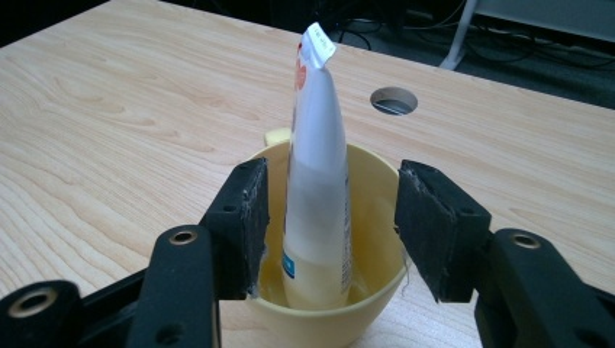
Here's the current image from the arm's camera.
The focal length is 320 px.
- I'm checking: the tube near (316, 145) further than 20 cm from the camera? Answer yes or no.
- no
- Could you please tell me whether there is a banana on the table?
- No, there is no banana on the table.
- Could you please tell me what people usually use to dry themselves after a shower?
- A towel
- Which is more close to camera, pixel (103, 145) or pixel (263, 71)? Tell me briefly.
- Closer: pixel (103, 145)
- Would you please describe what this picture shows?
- A black two-fingered gripper is positioned around a pale yellow cup holding an upright white tube, on a light wood-grain table with a round hole in it.
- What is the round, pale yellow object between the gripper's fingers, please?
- It is a pale yellow cup.
